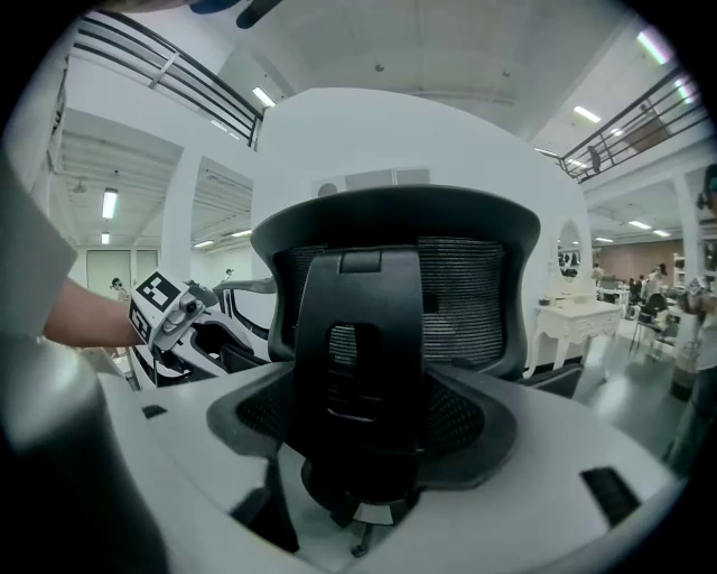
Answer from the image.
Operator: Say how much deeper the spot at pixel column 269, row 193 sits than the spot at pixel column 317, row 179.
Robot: 0.37 m
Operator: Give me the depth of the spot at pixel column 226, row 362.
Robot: 0.21 m
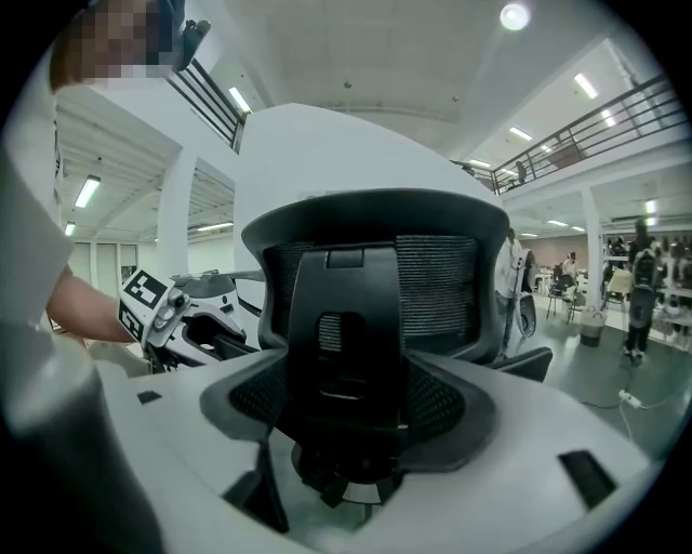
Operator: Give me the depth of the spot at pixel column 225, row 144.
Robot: 1.56 m
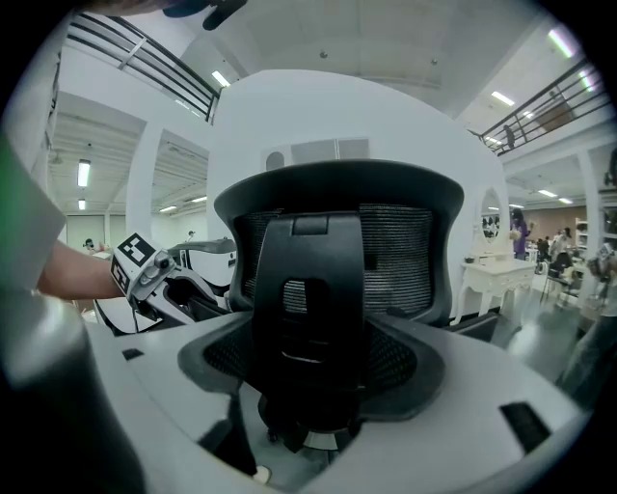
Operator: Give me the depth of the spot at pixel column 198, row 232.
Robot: 4.32 m
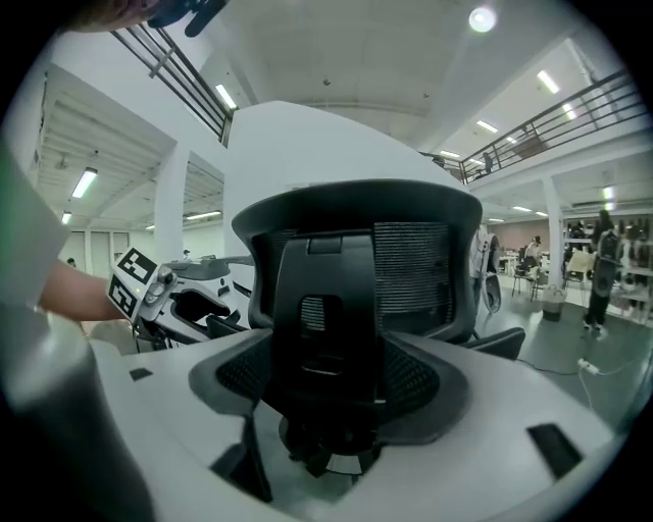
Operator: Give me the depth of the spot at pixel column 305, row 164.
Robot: 1.83 m
